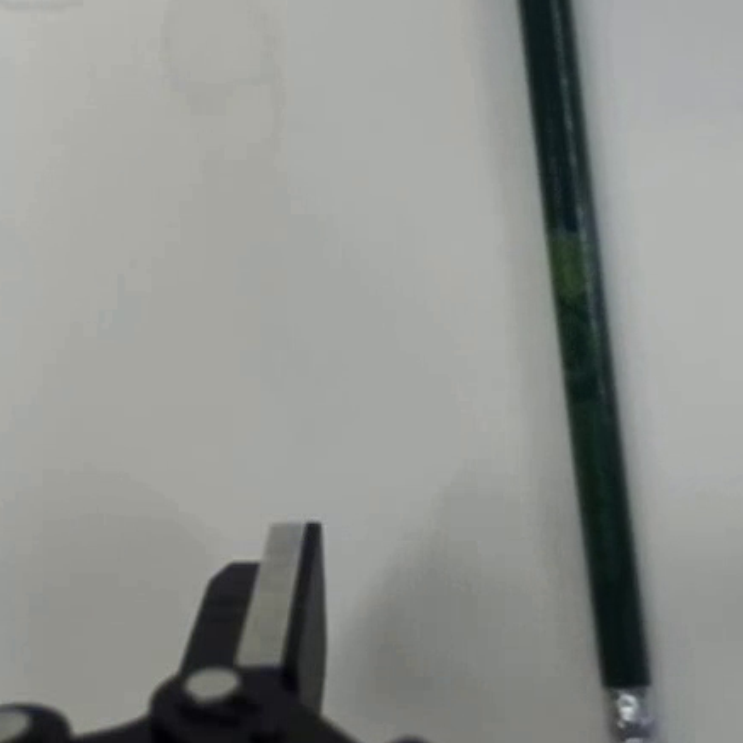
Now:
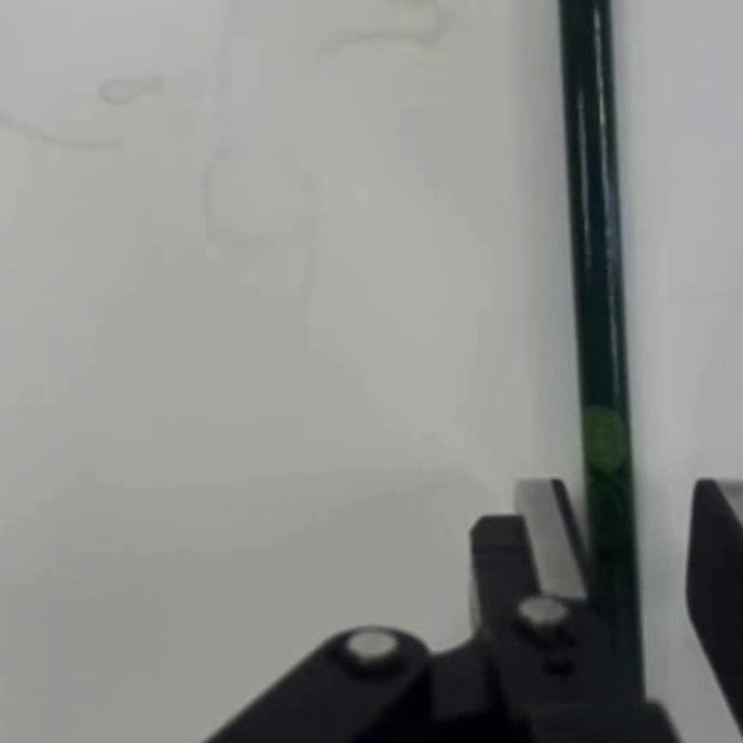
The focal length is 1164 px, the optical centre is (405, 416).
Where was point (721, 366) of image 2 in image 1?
[702, 181]
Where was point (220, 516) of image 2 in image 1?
[199, 379]
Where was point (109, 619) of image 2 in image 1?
[97, 495]
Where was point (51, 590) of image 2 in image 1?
[38, 468]
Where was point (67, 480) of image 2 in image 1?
[46, 352]
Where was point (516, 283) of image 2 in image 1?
[481, 110]
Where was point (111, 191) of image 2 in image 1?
[71, 50]
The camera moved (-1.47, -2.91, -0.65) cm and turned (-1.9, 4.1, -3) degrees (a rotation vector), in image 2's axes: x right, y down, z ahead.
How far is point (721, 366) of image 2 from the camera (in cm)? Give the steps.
In image 1: (702, 181)
Lens distortion: small
With the camera's turn undone = (702, 181) rotated by (1.9, -4.1, 3) degrees = (629, 158)
Disparity in y = 158 - 366 = -208 px
Pixels from centre = 158 - 416 = -258 px
Depth = (focal length * move down - pixels from centre * move ahead) / disparity = (1164 * (-2.91) - (-258) * (-0.65)) / (-208) = (-3387.24 - 167.7) / (-208) = -3554.94 / (-208) = 17.1 cm
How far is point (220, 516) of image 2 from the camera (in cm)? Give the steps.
In image 1: (199, 379)
Lens distortion: small
With the camera's turn undone = (199, 379) rotated by (1.9, -4.1, 3) degrees = (115, 326)
Disparity in y = 326 - 516 = -190 px
Pixels from centre = 326 - 416 = -90 px
Depth = (focal length * move down - pixels from centre * move ahead) / disparity = (1164 * (-2.91) - (-90) * (-0.65)) / (-190) = (-3387.24 - 58.5) / (-190) = -3445.74 / (-190) = 18.1 cm
